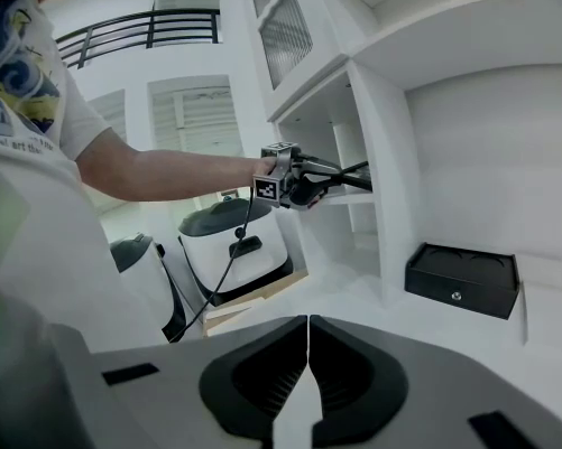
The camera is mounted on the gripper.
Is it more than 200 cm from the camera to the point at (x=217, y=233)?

no

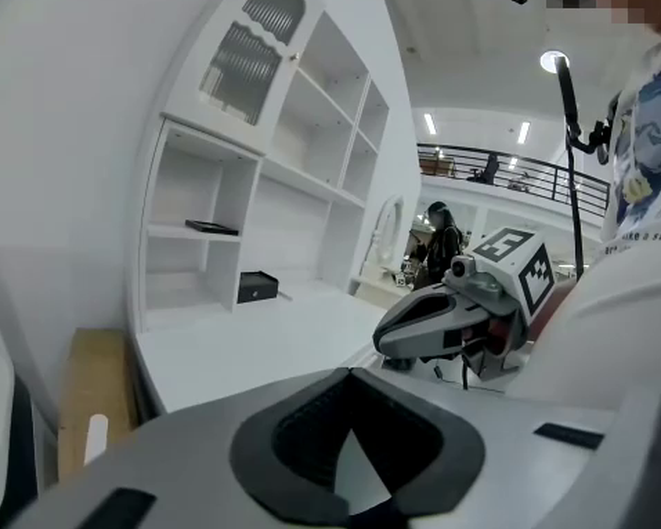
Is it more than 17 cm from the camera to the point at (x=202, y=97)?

yes

